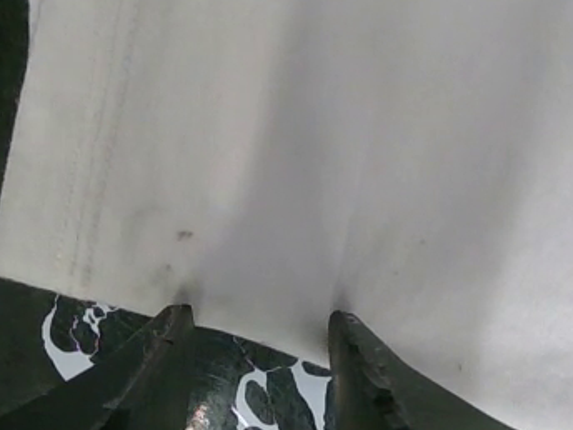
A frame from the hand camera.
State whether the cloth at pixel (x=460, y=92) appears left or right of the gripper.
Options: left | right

right

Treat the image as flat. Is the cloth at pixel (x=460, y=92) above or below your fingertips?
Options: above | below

above

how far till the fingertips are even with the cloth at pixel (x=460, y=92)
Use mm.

20 millimeters

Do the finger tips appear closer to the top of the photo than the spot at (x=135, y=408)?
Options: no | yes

yes

